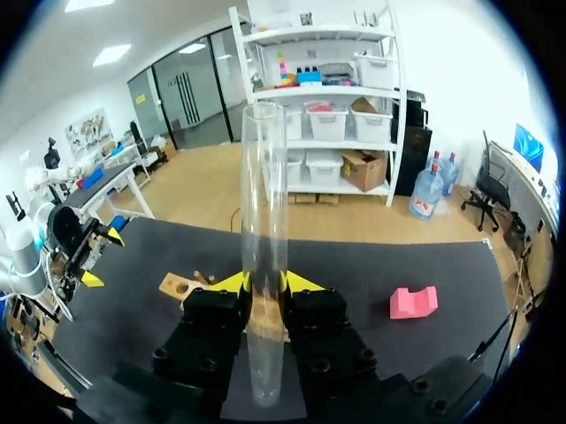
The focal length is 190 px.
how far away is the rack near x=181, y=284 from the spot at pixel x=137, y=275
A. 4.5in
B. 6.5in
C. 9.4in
C
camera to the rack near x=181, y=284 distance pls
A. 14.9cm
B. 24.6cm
B
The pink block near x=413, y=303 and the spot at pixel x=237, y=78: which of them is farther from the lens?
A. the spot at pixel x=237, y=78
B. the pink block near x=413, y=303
A
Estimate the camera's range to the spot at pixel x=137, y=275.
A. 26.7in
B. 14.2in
B
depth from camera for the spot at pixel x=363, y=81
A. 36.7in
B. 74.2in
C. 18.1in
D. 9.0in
A
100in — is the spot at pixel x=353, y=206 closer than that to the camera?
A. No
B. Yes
B
